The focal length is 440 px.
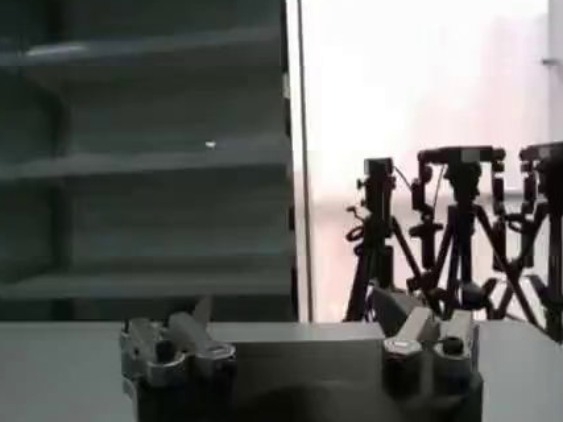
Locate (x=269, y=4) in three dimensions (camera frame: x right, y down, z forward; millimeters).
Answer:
(-43, -737, 1559)

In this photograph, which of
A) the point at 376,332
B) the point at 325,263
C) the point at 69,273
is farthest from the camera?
the point at 325,263

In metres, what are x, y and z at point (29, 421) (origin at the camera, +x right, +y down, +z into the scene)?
(-0.245, 0.205, 0.423)

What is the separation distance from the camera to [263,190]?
5.100 ft

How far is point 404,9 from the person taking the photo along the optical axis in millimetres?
1653

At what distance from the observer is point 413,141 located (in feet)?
5.515

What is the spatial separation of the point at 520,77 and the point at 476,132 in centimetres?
26.2

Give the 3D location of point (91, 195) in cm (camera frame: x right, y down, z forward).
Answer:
(-70.8, -5.6, 163.0)

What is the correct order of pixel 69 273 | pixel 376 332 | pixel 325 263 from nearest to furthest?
pixel 376 332 < pixel 69 273 < pixel 325 263

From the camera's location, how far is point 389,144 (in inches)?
66.19

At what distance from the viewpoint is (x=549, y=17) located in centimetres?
162.3

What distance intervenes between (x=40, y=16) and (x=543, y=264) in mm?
1934

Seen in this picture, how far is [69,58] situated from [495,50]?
148.9cm

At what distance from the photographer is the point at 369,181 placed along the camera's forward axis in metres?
1.257

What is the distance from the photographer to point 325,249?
1.642m

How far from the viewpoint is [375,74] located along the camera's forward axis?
167.1 cm

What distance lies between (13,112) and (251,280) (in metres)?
0.954

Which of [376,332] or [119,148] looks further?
[119,148]

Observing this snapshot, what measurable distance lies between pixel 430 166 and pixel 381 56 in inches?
24.22

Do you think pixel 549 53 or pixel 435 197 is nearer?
pixel 435 197

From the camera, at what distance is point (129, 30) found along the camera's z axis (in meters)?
1.630

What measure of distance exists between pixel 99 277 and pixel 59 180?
475 millimetres

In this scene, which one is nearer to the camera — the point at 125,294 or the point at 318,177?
the point at 125,294
